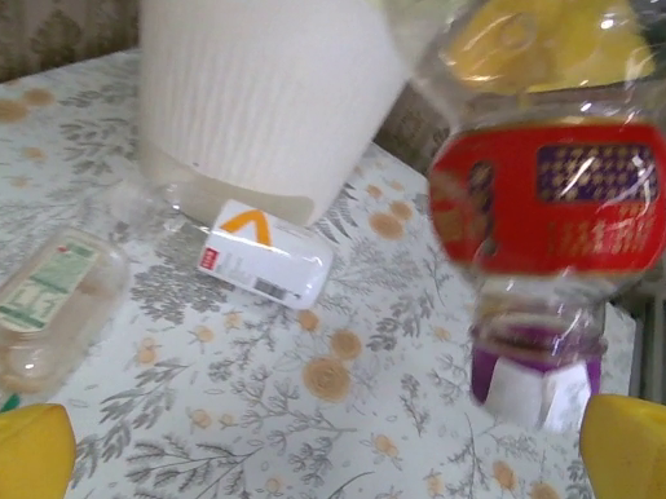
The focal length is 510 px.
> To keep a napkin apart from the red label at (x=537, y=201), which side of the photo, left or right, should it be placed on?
Left
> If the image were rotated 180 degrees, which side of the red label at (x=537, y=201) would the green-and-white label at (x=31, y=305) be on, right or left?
Right
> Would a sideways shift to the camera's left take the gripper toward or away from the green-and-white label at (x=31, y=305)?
Toward
